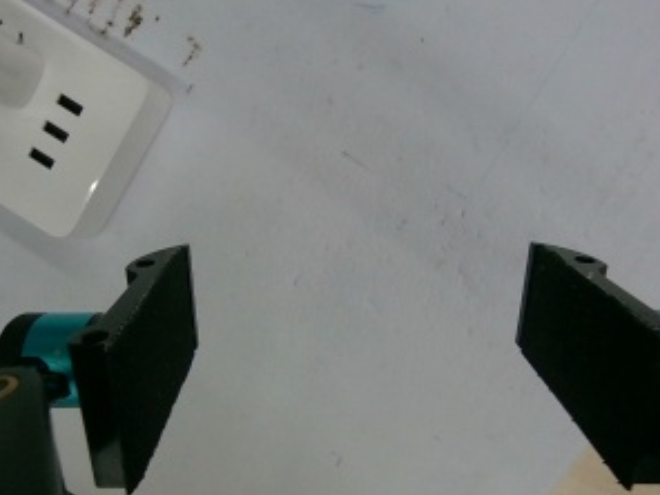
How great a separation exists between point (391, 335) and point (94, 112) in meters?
0.176

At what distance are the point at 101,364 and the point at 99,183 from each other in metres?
0.174

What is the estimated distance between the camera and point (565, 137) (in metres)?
0.238

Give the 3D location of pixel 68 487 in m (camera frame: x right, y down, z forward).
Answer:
(-0.145, 0.133, 0.260)

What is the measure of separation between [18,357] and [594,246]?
0.246m

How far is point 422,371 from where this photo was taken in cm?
25.0

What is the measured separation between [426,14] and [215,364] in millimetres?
204

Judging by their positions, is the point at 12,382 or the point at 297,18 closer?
the point at 12,382

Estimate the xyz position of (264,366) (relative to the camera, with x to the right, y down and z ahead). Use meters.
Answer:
(-0.035, 0.062, 0.251)

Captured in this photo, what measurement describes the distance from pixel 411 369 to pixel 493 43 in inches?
6.48

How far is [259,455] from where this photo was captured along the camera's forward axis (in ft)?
0.838

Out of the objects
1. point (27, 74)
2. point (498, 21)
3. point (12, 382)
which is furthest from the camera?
point (498, 21)

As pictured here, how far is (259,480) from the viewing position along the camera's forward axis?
0.257 metres

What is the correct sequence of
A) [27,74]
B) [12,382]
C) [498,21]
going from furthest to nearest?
[498,21], [27,74], [12,382]

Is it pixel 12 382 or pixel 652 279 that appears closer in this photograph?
pixel 12 382

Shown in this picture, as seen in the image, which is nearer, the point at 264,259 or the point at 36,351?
the point at 36,351

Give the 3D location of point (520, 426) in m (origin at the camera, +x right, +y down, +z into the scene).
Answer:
(0.097, 0.092, 0.251)

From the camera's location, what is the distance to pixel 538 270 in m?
0.105

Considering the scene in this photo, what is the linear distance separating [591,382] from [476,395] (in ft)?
0.576

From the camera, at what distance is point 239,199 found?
0.800 feet

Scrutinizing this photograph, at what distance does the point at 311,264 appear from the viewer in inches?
9.69

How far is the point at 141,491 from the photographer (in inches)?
10.19

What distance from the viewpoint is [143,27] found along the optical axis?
0.237 meters
